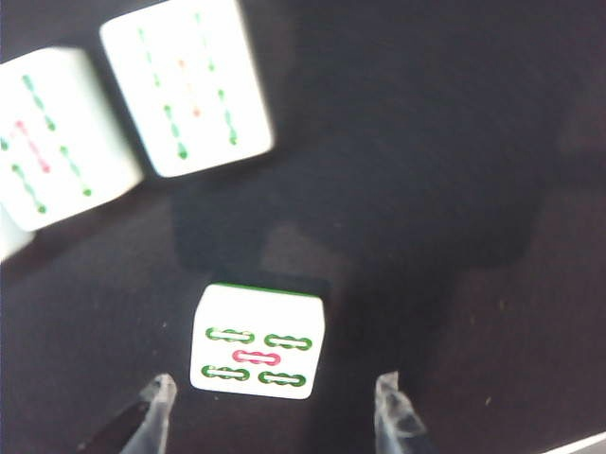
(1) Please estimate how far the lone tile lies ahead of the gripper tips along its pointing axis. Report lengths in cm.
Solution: 4.6 centimetres.
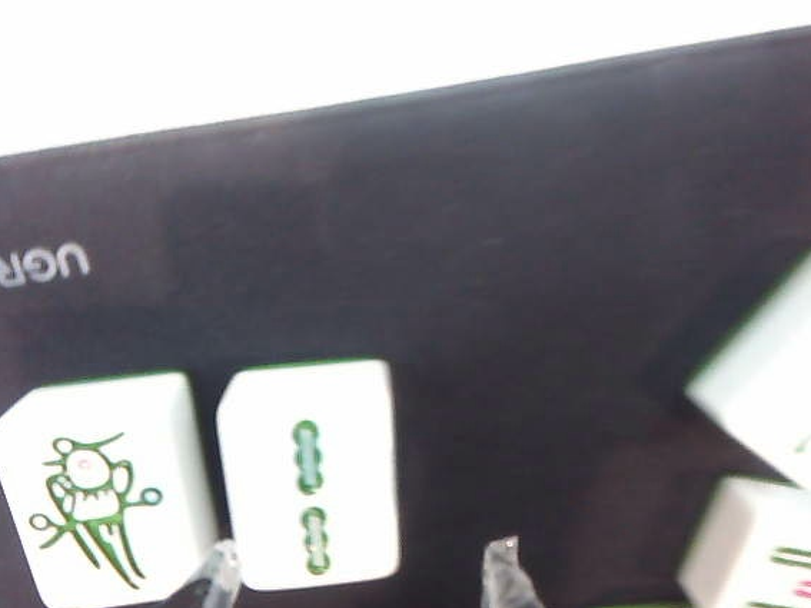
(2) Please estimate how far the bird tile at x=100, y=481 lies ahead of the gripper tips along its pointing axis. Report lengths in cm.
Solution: 3.0 centimetres.
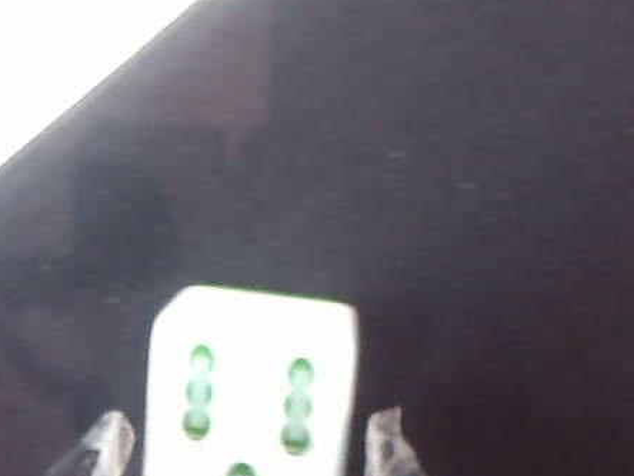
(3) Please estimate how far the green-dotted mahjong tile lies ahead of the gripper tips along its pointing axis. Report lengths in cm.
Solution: 1.3 centimetres.
